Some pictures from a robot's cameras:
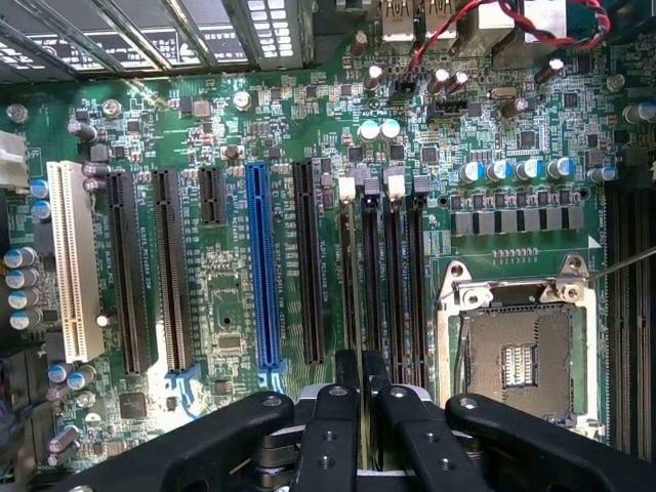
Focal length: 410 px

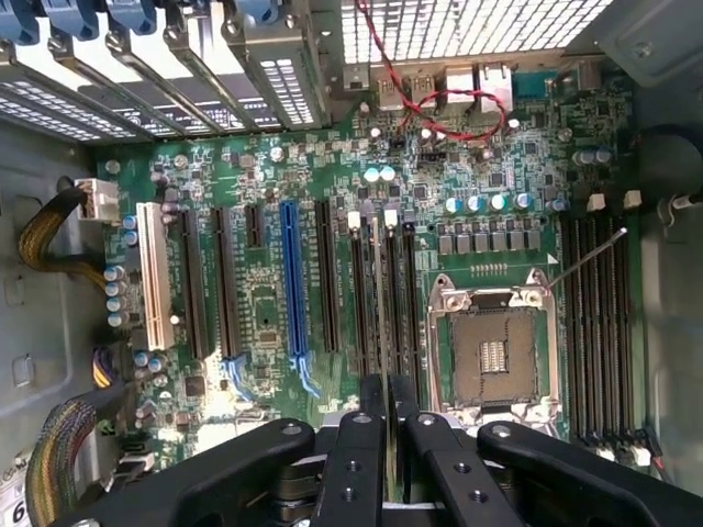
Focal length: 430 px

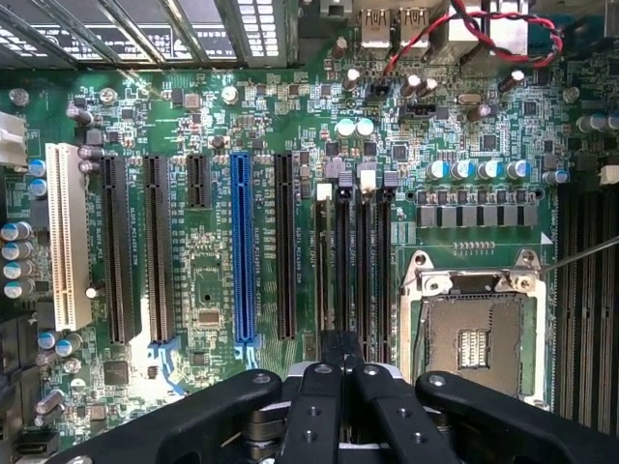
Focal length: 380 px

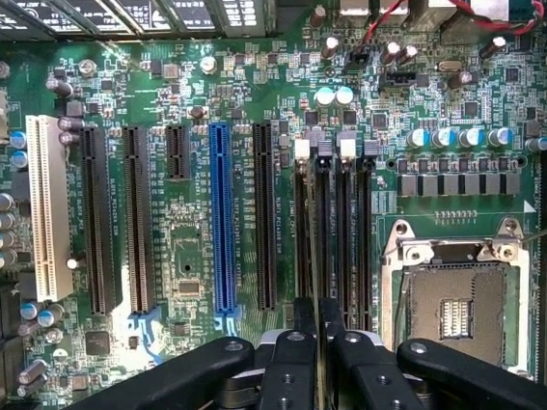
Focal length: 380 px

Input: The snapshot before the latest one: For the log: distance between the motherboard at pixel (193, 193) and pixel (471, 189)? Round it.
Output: ~0.14m
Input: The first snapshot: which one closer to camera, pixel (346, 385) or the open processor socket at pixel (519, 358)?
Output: Pixel (346, 385), I think.
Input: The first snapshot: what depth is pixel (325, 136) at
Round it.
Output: About 0.18m.
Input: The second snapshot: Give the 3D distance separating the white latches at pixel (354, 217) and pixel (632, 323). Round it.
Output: Straight line: 0.18m.
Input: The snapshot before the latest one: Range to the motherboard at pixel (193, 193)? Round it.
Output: Looks like 0.18m.
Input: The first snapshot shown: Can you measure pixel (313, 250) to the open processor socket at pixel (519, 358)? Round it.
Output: I get 0.11m.
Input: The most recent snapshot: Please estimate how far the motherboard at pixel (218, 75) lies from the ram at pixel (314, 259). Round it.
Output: About 0.10m, straight-line.
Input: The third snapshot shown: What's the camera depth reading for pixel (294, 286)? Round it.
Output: Roughly 0.19m.
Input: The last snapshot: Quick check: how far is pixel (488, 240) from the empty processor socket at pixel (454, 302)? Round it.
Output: Somewhere around 0.04m.
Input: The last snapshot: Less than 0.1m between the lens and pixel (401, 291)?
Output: No.
